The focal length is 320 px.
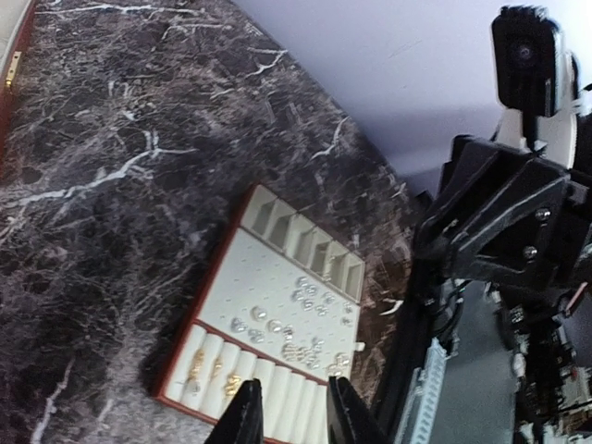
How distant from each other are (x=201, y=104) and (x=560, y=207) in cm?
34.5

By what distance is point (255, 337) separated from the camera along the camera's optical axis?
222 millimetres

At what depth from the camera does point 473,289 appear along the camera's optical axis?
596mm

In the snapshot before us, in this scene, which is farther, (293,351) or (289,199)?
(289,199)

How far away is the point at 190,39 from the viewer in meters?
0.381

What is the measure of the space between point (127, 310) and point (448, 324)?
0.466 metres

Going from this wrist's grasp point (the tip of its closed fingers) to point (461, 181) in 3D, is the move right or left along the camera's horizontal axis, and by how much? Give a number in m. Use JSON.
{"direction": "right", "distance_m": 0.076}

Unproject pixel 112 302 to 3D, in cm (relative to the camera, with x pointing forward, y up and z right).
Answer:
(19.1, -5.5, -12.1)

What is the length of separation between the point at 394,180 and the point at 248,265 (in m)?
0.404

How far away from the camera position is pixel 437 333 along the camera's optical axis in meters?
0.430

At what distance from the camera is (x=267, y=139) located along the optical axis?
1.247 feet

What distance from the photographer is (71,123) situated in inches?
8.77

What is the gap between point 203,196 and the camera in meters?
0.282

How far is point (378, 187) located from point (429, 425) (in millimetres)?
372

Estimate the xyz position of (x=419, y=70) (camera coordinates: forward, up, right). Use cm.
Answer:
(52.6, 29.3, 25.2)

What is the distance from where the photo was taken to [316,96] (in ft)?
1.725

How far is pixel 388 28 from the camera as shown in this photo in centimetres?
50.8

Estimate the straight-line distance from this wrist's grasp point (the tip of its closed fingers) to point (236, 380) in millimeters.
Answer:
125

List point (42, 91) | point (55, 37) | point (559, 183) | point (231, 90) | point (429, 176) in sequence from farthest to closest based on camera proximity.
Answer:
point (429, 176) > point (231, 90) > point (55, 37) > point (42, 91) > point (559, 183)

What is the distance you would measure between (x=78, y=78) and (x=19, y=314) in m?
0.227

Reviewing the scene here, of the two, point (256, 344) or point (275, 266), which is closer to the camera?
point (256, 344)

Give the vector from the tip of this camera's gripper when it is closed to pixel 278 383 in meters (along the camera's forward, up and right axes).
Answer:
(0.124, -0.065, -0.009)

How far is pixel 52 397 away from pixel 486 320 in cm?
74.2

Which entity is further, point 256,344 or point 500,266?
point 256,344

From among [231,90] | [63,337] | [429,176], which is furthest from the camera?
[429,176]

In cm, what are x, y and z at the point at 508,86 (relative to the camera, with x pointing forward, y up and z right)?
(12.7, 7.1, 11.4)

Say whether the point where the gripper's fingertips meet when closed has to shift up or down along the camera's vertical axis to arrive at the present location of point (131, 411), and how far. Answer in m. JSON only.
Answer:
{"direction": "down", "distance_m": 0.068}
